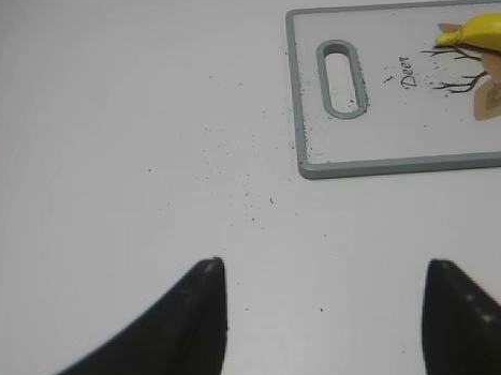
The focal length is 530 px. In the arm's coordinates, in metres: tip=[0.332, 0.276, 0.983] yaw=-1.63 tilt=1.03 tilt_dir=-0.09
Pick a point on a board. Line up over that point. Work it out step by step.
Board: at (397, 132)
Where the gripper would land: below the image
Gap right in the image ≈ 0.080 m
Gap up in the image ≈ 0.253 m
Image right, in the arm's axes = (cos(yaw), sin(yaw)) = (cos(-1.63), sin(-1.63)) = (-0.059, -0.998)
Image up, in the arm's axes = (-sin(yaw), cos(yaw)) = (0.998, -0.059)
Move = gap right × image right + gap up × image up = 0.080 × (-0.059, -0.998) + 0.253 × (0.998, -0.059) = (0.248, -0.095) m
New position = tip + move = (0.332, 0.276) + (0.248, -0.095) = (0.580, 0.181) m
Length of the move = √(0.248² + (-0.095)²) = 0.266 m
Lined up before moving (within 0.02 m)? 0.266 ≥ 0.02, so no
